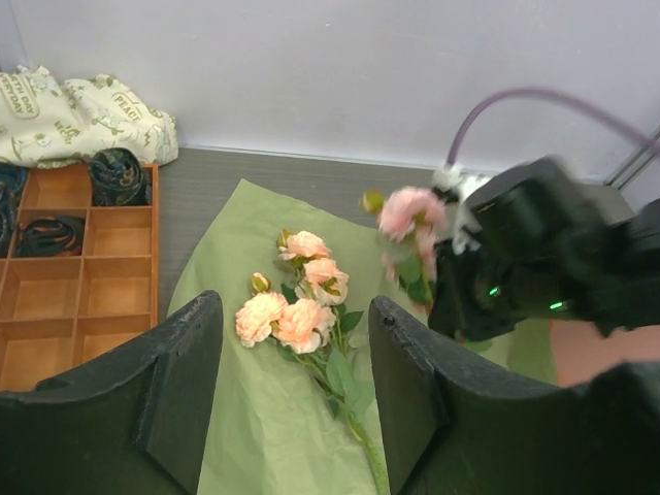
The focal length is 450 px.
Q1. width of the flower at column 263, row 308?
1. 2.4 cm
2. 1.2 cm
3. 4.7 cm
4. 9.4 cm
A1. 3

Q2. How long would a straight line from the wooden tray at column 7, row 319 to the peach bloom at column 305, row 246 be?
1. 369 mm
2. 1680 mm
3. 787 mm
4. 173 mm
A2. 1

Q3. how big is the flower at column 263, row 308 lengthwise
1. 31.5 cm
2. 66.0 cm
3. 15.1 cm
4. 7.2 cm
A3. 4

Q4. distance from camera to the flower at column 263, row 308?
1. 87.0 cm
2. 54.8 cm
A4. 2

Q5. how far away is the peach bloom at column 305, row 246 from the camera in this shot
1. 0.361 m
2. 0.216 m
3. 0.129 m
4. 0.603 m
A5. 4

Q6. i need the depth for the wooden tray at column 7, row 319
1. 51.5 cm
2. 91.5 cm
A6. 1

